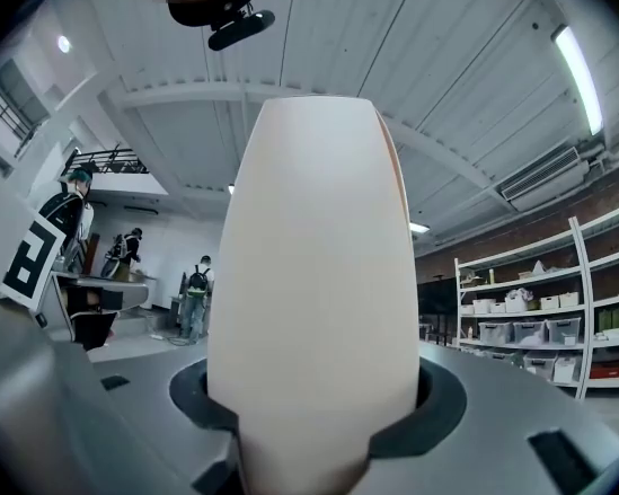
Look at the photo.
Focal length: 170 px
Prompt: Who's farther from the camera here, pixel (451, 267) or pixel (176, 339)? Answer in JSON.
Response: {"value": "pixel (451, 267)"}

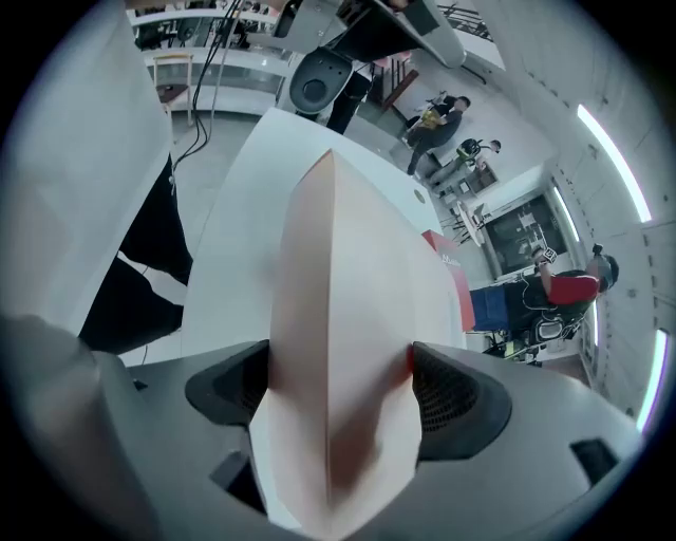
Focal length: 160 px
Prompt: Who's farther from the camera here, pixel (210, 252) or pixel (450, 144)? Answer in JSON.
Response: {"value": "pixel (450, 144)"}

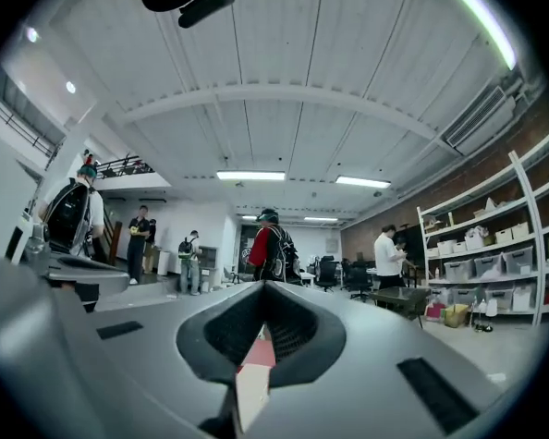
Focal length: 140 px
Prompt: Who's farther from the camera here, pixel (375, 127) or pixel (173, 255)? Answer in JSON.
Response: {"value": "pixel (173, 255)"}

